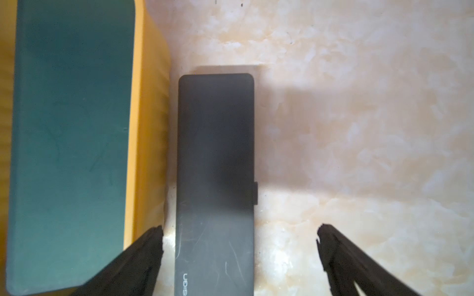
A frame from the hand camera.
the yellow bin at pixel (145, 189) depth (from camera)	12.0 centimetres.
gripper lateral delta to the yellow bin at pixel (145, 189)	Left by 6.8 centimetres.
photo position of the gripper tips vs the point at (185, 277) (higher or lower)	Higher.
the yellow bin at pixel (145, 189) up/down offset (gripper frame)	Up by 0.8 centimetres.
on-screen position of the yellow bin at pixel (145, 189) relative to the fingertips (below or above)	Above.
